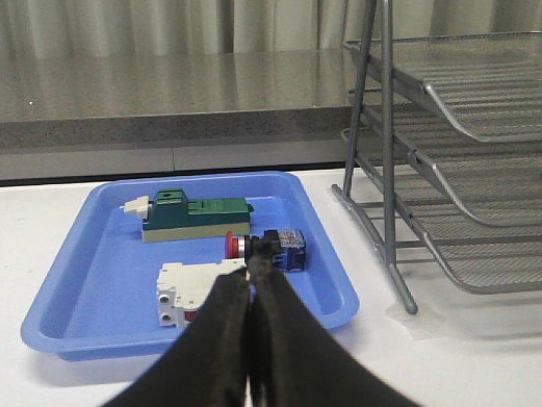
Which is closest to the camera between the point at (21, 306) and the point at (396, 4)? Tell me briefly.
Closer: the point at (21, 306)
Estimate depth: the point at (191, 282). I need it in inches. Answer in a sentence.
The depth is 16.7 in.
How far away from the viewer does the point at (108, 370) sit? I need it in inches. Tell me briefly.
15.3 in or so.
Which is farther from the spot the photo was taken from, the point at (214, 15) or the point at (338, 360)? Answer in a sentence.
The point at (214, 15) is farther.
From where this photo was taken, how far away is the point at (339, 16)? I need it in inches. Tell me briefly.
Estimated at 50.9 in.
